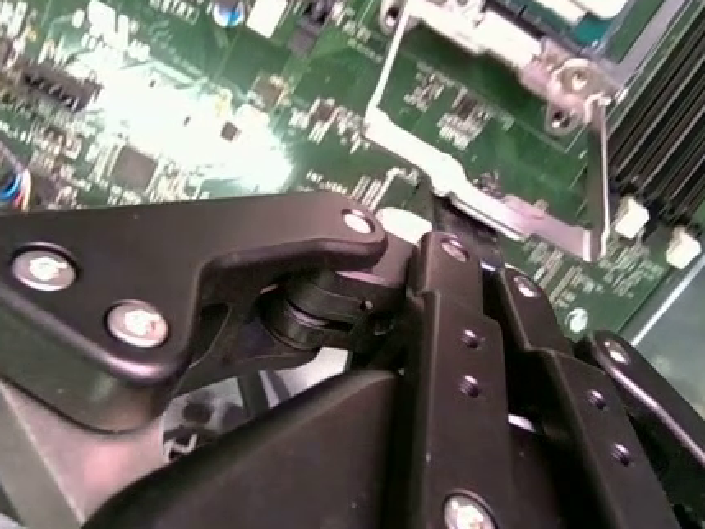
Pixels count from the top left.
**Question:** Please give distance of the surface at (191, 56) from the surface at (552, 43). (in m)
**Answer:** About 0.10 m.

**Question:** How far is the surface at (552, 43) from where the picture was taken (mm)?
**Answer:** Somewhere near 172 mm.

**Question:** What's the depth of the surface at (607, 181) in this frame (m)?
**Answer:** It's roughly 0.19 m from the lens.

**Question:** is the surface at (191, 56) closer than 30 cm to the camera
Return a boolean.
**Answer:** True

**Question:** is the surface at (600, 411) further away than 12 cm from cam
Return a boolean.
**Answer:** False

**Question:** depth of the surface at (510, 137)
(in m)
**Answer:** It's roughly 0.19 m from the lens.

